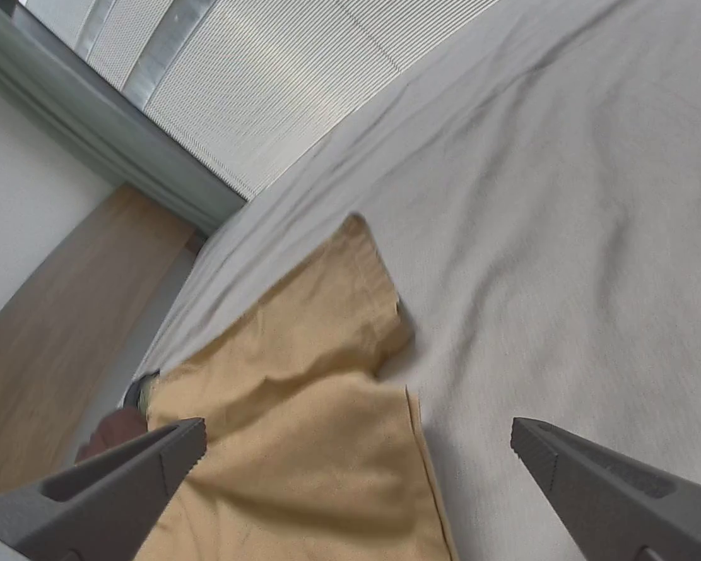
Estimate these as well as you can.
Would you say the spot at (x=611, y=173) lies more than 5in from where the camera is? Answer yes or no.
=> Yes
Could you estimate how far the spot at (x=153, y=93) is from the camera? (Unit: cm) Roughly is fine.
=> Maybe 106cm.
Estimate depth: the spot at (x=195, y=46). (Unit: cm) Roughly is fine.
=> Around 94cm.
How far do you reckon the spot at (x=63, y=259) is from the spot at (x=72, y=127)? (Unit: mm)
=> Around 575mm.
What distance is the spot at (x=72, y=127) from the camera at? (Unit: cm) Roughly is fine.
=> Estimated at 101cm.
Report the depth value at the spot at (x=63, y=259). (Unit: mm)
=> Depth: 929mm.
